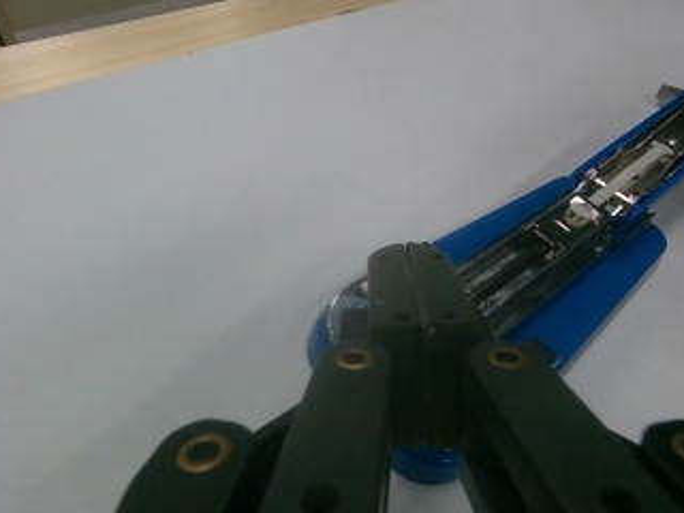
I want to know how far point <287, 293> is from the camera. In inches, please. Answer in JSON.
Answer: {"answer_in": 5.9}
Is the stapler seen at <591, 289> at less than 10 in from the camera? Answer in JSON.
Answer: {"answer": true}
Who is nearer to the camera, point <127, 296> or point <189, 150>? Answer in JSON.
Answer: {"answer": "point <127, 296>"}
